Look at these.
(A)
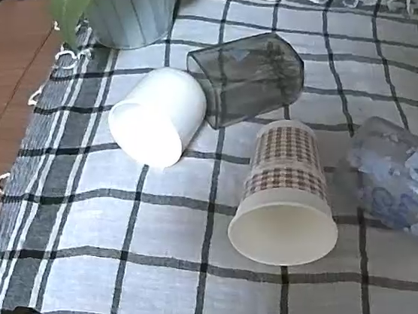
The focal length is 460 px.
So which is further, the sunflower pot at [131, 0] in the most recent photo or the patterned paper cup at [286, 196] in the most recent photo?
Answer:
the sunflower pot
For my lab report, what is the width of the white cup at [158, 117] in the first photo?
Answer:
~3.4 inches
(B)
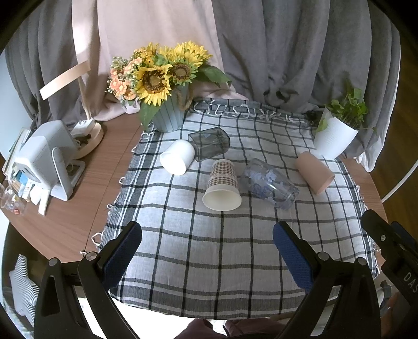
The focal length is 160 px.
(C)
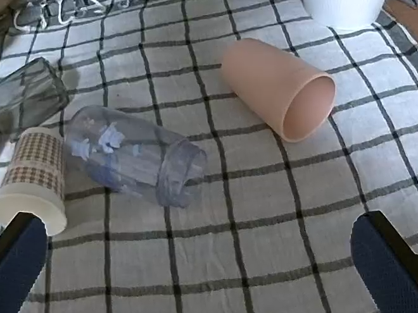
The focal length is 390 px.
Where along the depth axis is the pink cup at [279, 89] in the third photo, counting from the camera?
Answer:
~13.7 inches
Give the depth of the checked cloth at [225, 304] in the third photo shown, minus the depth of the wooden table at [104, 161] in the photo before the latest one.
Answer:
-5.2 inches
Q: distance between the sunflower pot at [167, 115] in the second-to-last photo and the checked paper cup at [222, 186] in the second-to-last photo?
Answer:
~11.1 inches
